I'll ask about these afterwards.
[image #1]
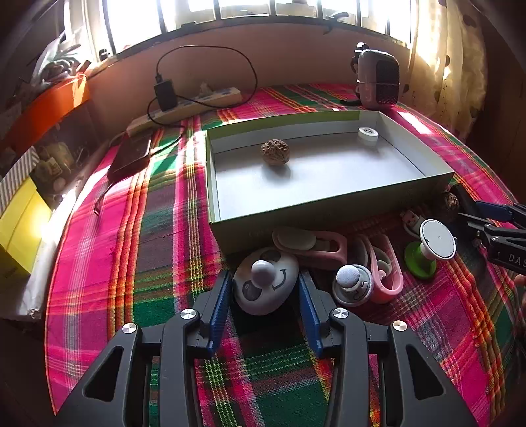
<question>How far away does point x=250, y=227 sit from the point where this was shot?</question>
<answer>Approximately 4.9 in.</answer>
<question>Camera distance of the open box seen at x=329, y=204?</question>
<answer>Maybe 5.0 in.</answer>
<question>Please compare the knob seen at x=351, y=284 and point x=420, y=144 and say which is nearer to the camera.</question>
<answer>The knob seen at x=351, y=284 is closest.</answer>
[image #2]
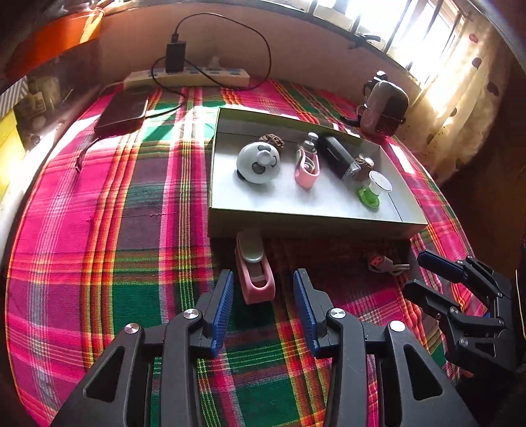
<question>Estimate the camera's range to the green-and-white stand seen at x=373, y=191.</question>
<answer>8.1 in, roughly.</answer>
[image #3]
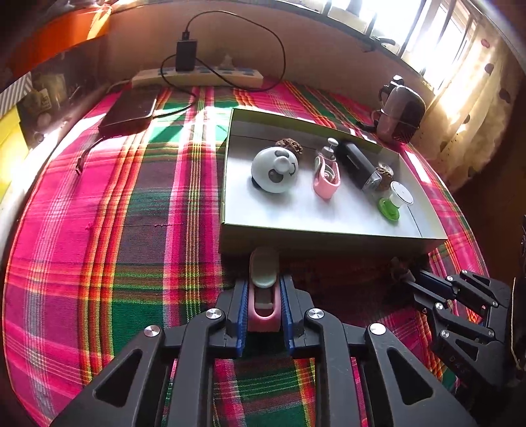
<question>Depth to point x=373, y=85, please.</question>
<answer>Maybe 17.3 in.</answer>
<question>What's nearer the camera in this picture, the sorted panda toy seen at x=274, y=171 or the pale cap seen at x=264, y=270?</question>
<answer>The nearer one is the pale cap.</answer>
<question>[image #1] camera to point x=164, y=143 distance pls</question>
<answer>Depth: 11.2 in.</answer>
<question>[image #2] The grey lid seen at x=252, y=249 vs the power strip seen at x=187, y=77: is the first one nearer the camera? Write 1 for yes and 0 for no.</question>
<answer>1</answer>
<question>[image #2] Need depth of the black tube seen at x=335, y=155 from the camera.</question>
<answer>About 8.7 in from the camera.</answer>
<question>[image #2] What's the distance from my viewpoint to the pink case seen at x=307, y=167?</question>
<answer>Maybe 7.9 in.</answer>
